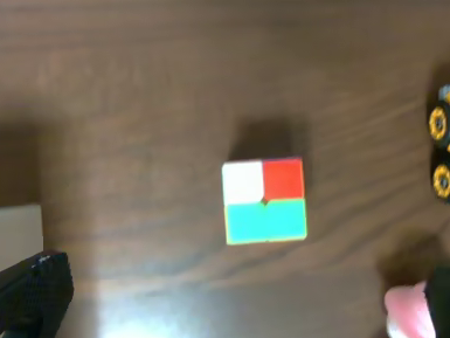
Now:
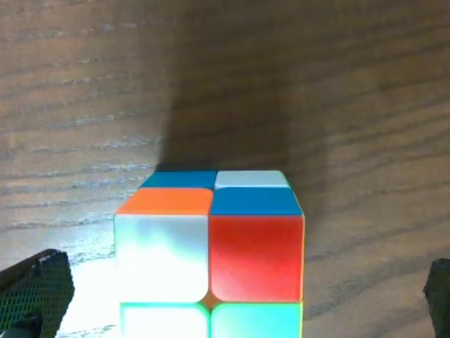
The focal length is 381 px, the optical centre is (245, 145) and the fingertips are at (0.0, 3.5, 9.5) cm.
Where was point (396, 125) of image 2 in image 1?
[347, 133]
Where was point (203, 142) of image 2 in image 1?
[250, 149]
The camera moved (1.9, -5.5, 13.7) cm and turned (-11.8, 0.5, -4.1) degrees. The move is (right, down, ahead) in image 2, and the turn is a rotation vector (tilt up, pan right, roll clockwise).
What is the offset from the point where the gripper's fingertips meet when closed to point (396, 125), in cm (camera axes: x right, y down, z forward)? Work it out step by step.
Same point in image 1: (347, 133)
Lens distortion: small
Corrected for the turn = (347, 133) rotated by (11.8, -0.5, 4.1) degrees = (350, 61)
Disparity in y = 61 - 125 = -64 px
Pixels from centre = 61 - 145 = -84 px
Depth = (focal length × move down - pixels from centre × move ahead) / disparity = (381 × (-5.5) - (-84) × 13.7) / (-64) = (-2095.5 - (-1150.8)) / (-64) = -944.7 / (-64) = 14.8 cm
Right of the camera = (x - centre x) × depth / focal length = (396 - 245) × 14.8 / 381 = 5.9 cm
Down from the camera = (y - centre y) × depth / focal length = (125 - 145) × 14.8 / 381 = -0.8 cm
Offset = (right, down, depth) - fingertips = (5.9, -0.8, 14.8) - (0.0, 3.5, 9.5) = (5.9, -4.3, 5.3) cm
Would the fingertips close on that exact spot? no
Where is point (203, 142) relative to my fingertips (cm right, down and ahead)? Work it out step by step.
Same point in image 1: (250, 149)
Lens distortion: small
Corrected for the turn = (250, 149) rotated by (11.8, -0.5, 4.1) degrees = (249, 70)
Disparity in y = 70 - 142 = -72 px
Pixels from centre = 70 - 145 = -75 px
Depth = (focal length × move down - pixels from centre × move ahead) / disparity = (381 × (-5.5) - (-75) × 13.7) / (-72) = (-2095.5 - (-1027.5)) / (-72) = -1068 / (-72) = 14.8 cm
Right of the camera = (x - centre x) × depth / focal length = (203 - 245) × 14.8 / 381 = -1.6 cm
Down from the camera = (y - centre y) × depth / focal length = (142 - 145) × 14.8 / 381 = -0.1 cm
Offset = (right, down, depth) - fingertips = (-1.6, -0.1, 14.8) - (0.0, 3.5, 9.5) = (-1.6, -3.6, 5.3) cm
Would the fingertips close on that exact spot? no
